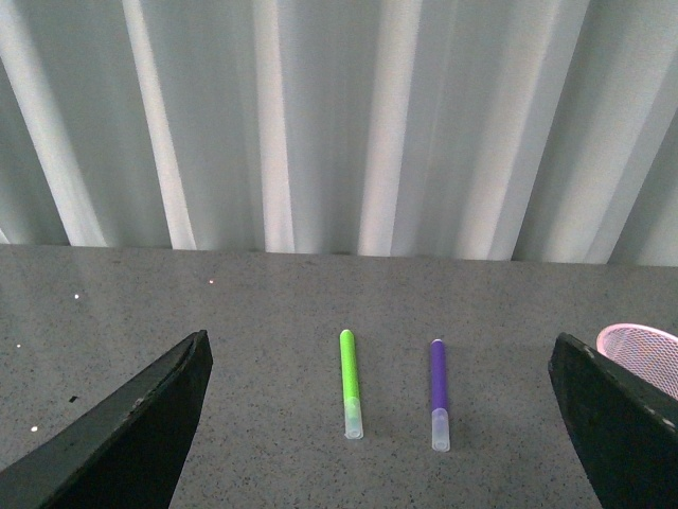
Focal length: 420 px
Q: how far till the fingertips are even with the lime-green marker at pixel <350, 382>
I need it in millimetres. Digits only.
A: 233
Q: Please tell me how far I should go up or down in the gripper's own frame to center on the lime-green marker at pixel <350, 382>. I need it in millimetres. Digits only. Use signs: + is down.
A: 253
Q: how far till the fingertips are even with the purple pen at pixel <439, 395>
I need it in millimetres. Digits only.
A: 222
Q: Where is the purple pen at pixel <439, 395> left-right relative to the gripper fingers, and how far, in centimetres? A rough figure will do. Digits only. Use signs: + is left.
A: -9
